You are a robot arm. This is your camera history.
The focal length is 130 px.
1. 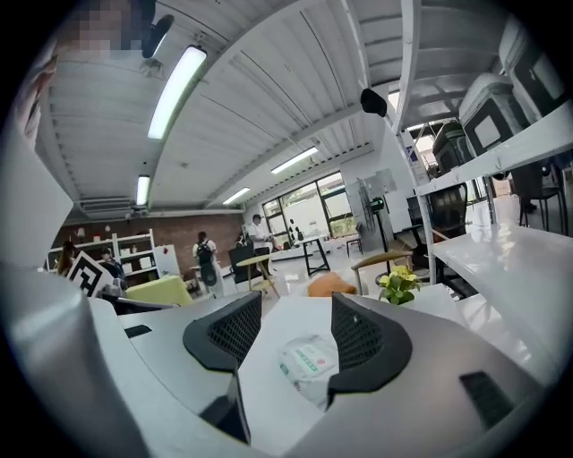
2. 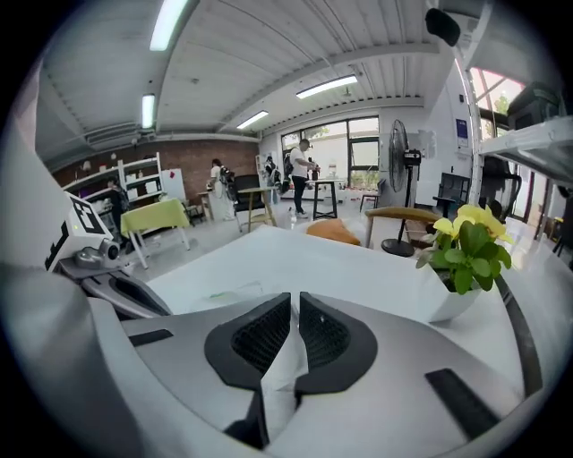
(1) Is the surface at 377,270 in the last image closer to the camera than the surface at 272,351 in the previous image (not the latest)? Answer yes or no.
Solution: Yes.
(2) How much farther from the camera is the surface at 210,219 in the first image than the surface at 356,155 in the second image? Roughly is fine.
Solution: 1.3 meters.
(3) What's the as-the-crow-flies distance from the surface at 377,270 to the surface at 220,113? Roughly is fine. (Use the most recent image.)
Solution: ~4.6 meters.
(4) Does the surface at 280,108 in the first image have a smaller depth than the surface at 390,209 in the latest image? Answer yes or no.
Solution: No.
